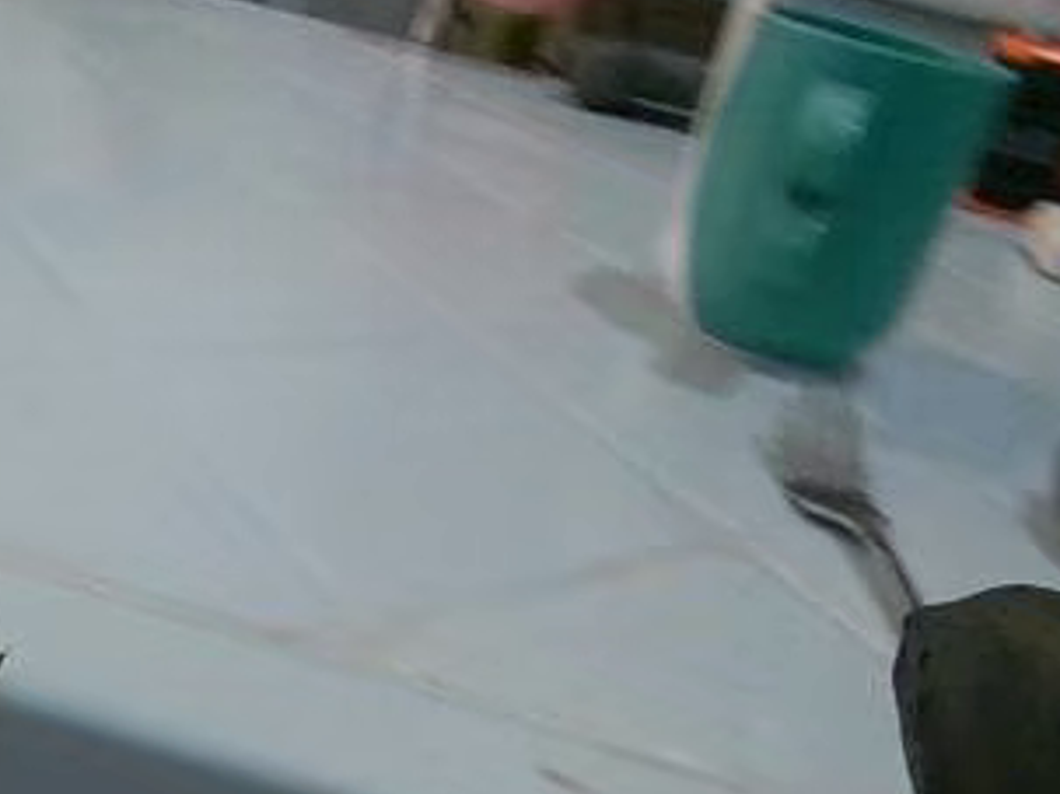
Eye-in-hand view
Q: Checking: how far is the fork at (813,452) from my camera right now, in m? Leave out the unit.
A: 0.360
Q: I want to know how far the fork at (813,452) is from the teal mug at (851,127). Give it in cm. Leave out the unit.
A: 8.5
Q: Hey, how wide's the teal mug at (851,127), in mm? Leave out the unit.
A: 69
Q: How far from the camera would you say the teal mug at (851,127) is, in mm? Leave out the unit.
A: 364
